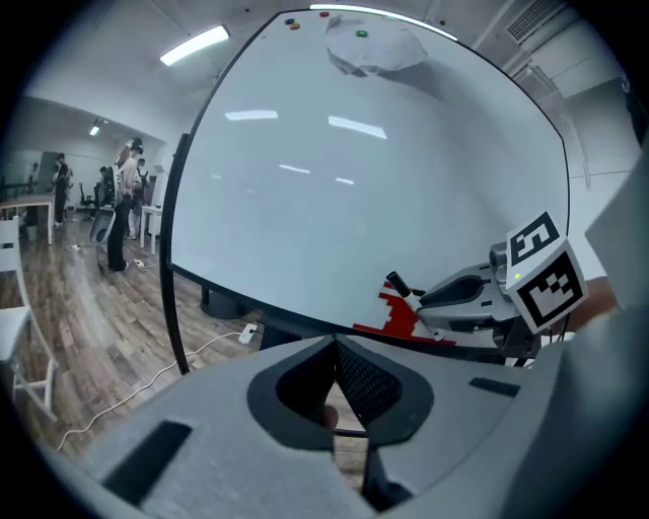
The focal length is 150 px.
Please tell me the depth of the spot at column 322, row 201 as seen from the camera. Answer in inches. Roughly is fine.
Its depth is about 9 in.

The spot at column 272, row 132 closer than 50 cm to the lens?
Yes.

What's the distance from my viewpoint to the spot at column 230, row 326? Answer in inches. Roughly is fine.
I'd say 45 in.

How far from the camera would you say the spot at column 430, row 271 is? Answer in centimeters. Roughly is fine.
Approximately 24 cm.

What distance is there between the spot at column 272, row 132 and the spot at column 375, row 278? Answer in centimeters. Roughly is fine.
About 31 cm.

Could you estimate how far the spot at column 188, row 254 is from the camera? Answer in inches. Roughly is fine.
11 in from the camera.

